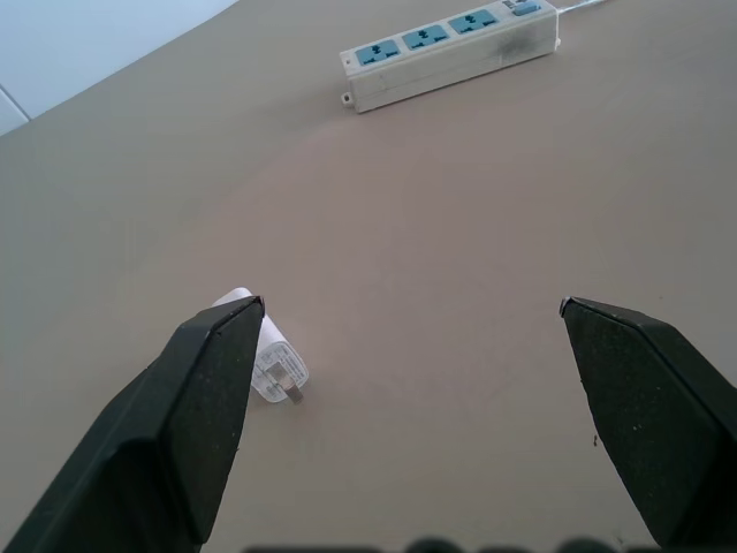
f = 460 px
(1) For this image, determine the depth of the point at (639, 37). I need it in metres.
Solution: 0.355 metres
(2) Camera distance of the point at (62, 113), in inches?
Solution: 22.1 inches
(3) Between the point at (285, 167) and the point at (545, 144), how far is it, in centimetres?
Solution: 19.0 centimetres
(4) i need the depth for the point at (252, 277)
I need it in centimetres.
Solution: 28.1 centimetres
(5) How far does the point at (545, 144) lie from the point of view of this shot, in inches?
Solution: 11.8 inches
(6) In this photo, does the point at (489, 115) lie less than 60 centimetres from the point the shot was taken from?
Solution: yes
